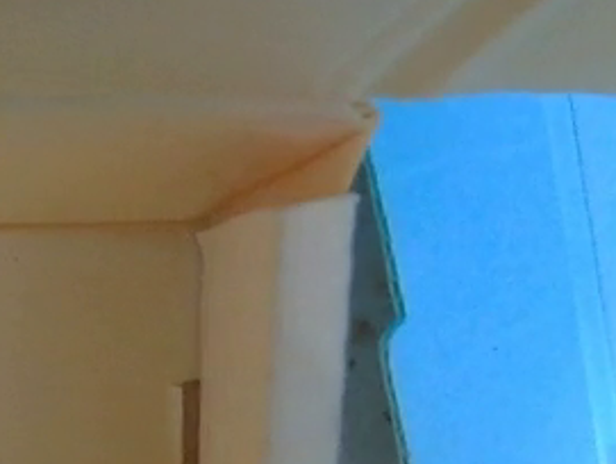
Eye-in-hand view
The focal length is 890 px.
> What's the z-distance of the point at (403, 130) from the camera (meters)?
0.092
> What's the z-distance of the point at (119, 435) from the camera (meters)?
0.090
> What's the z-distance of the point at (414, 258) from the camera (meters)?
0.090
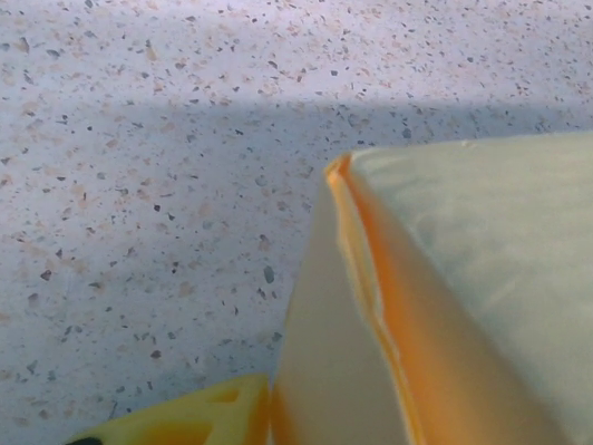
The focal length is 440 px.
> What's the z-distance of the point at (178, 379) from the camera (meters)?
0.122
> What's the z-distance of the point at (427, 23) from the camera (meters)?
0.209
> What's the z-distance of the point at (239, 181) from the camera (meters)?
0.151
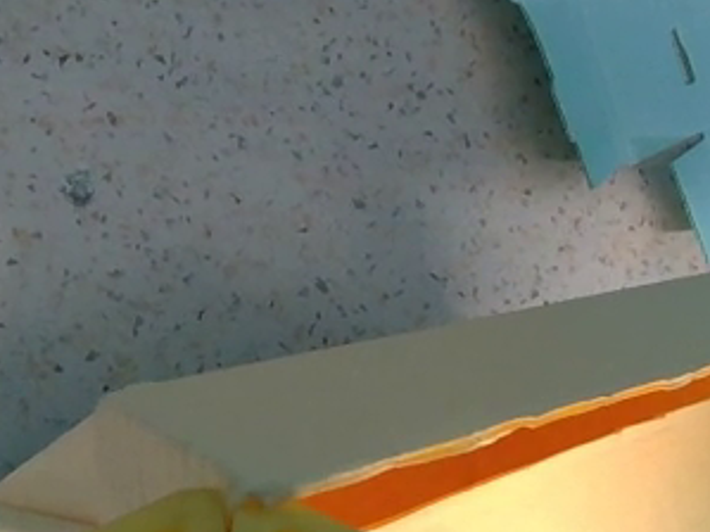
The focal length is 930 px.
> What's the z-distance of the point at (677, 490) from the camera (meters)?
0.167
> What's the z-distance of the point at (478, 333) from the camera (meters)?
0.156
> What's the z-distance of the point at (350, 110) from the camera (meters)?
0.264
